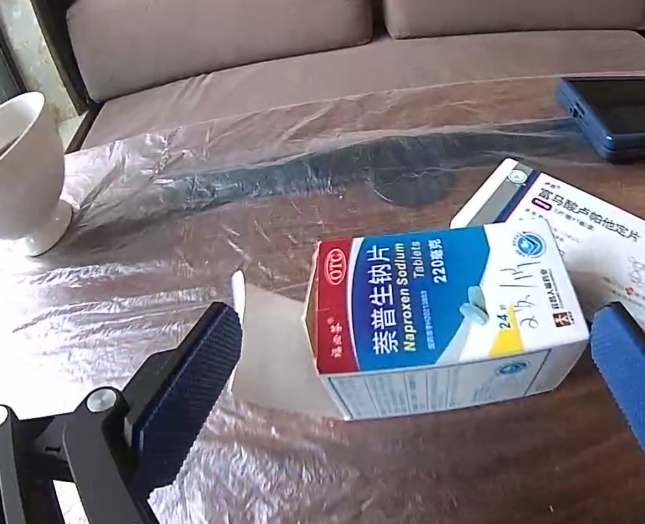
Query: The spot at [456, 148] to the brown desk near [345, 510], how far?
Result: Roughly 17.8 centimeters.
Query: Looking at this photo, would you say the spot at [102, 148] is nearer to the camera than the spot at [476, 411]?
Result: no
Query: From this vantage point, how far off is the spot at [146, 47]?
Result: Maybe 111.3 centimeters.
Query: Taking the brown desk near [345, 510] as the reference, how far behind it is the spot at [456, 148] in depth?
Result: Roughly 8.8 centimeters farther from the camera.
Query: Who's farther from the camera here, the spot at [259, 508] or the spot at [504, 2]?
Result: The spot at [504, 2] is further away.
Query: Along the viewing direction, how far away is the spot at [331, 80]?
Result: Its depth is about 104.9 centimeters.
